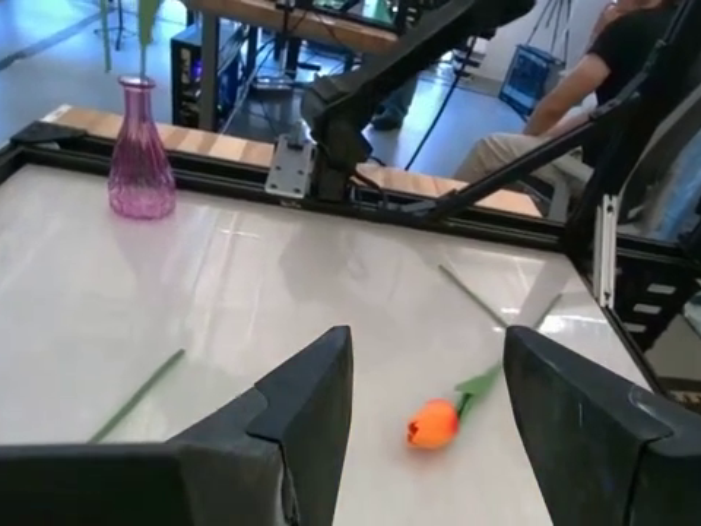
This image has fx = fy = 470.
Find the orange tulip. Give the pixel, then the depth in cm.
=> (435, 424), 36 centimeters
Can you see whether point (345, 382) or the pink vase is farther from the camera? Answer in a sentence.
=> Of point (345, 382) and the pink vase, the one farther from the camera is the pink vase.
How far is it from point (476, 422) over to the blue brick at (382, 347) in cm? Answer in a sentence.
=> The camera can't see the blue brick from here.
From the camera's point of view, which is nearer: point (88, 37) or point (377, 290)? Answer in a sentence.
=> Of point (88, 37) and point (377, 290), the camera is closer to point (377, 290).
